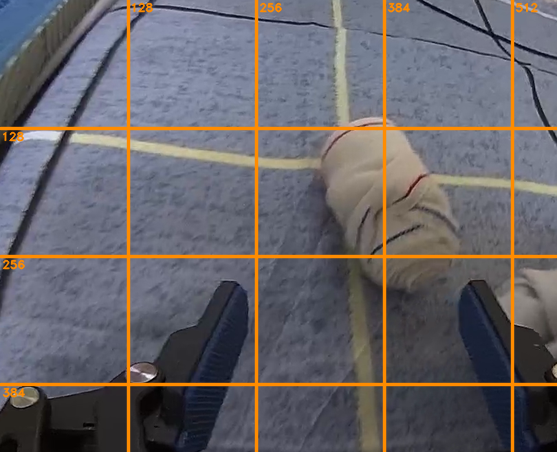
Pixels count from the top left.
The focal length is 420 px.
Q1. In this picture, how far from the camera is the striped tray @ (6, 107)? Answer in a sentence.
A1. The distance between the lens and the striped tray @ (6, 107) is 8.7 in.

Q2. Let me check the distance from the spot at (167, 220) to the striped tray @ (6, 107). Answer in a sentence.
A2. Taking depth into account, the spot at (167, 220) and the striped tray @ (6, 107) are 5.6 in apart.

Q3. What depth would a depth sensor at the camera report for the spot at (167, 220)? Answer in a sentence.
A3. From the lens, the spot at (167, 220) is about 7.7 in away.

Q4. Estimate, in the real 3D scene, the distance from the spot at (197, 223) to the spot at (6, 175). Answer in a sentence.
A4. distance from the spot at (197, 223) to the spot at (6, 175) is roughly 4.6 in

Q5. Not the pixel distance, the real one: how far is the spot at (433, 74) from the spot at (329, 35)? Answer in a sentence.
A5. A string stretched from the spot at (433, 74) to the spot at (329, 35) would measure 3.5 in.

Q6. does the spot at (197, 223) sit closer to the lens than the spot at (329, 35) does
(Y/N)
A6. Y

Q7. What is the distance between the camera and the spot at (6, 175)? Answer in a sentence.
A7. The distance from the camera to the spot at (6, 175) comes out to 7.8 in.

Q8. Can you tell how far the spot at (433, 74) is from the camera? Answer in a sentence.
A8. Measured from the camera, the spot at (433, 74) is 11.5 in away.

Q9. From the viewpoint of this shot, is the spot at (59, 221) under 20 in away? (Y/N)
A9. Y

